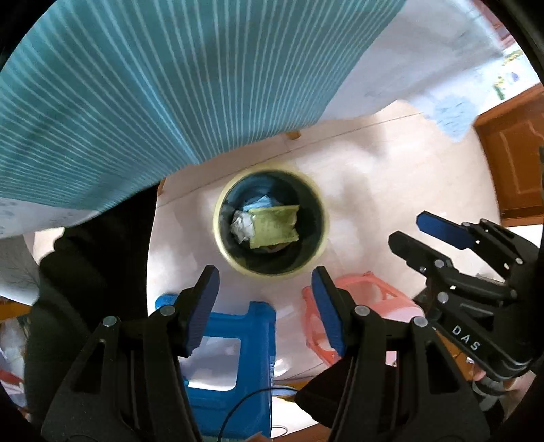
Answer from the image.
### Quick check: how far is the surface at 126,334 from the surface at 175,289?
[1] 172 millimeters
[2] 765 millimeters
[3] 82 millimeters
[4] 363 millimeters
[2]

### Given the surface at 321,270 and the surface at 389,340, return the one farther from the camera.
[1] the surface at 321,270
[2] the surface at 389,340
[1]

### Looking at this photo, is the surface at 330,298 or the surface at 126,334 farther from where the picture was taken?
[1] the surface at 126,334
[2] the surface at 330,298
[2]

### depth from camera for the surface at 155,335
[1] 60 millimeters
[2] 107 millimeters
[1]

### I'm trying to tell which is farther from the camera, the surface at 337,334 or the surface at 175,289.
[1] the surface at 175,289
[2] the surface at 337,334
[1]

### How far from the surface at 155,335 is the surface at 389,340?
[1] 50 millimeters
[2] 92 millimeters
[2]

